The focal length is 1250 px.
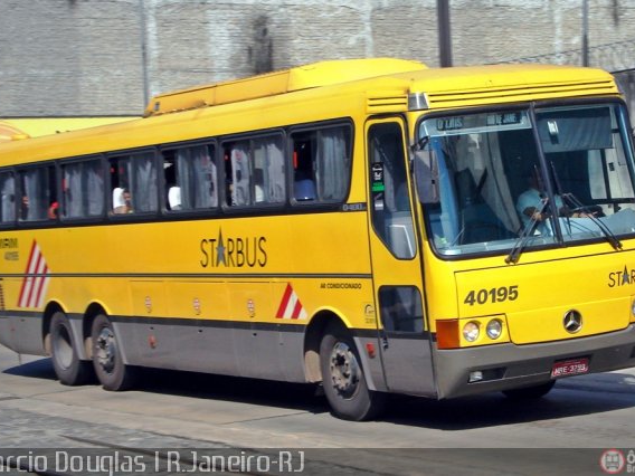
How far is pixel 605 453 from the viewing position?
921 centimetres

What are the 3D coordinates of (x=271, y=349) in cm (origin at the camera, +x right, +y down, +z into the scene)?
(-46, 111, 1253)

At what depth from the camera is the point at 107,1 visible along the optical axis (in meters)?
37.2

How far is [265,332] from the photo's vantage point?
12.6 m

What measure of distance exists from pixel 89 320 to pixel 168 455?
6666 mm

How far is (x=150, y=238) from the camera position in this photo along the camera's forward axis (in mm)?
14360

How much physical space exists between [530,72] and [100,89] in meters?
27.7

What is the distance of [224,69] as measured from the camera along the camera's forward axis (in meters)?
38.2

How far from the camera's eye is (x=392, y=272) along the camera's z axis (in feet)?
35.1

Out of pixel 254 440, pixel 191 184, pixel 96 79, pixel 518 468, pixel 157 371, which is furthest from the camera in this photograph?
pixel 96 79

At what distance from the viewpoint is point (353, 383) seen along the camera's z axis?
11.5 m

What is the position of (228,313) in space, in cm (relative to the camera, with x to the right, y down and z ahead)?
(-93, 79, 1310)

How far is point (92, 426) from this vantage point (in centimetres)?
1170

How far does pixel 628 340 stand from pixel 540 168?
5.47ft

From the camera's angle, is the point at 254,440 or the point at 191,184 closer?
the point at 254,440

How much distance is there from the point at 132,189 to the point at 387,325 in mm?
5065

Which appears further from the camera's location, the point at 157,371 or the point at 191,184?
the point at 157,371

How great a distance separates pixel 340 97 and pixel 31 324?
740cm

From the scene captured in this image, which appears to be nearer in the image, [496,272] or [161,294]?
[496,272]

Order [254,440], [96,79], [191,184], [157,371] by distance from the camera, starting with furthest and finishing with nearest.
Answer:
[96,79]
[157,371]
[191,184]
[254,440]

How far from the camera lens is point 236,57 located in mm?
38355

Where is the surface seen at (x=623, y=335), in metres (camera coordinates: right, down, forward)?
(2.61, 0.84, 10.68)

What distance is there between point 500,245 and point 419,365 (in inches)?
47.6
